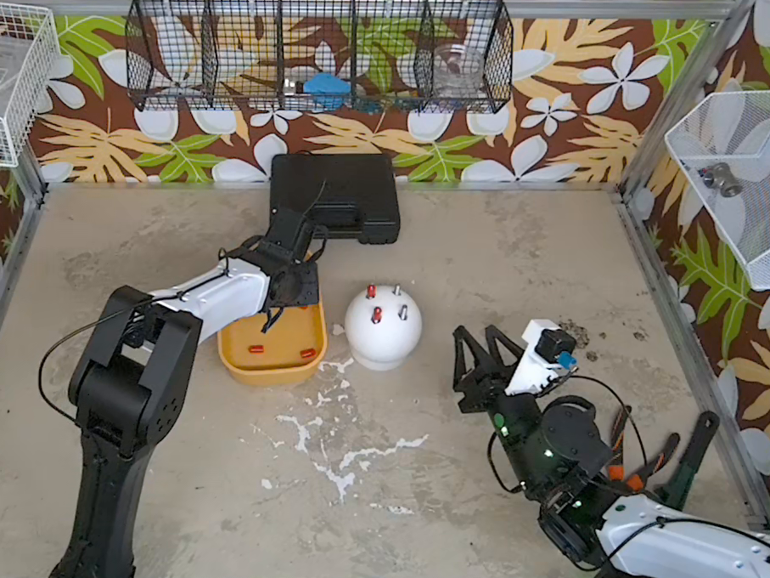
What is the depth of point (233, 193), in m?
1.222
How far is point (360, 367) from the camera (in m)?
0.979
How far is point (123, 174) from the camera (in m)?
1.256
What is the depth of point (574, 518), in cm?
64.0
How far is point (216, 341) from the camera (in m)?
0.941
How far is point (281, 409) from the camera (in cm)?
93.9
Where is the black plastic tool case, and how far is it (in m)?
(311, 194), 1.158 m
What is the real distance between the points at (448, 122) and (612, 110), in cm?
29.1
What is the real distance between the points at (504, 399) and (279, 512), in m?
0.349
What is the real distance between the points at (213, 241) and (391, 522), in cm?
56.5
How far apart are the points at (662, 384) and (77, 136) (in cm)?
109.1
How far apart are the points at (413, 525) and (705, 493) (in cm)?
41.2
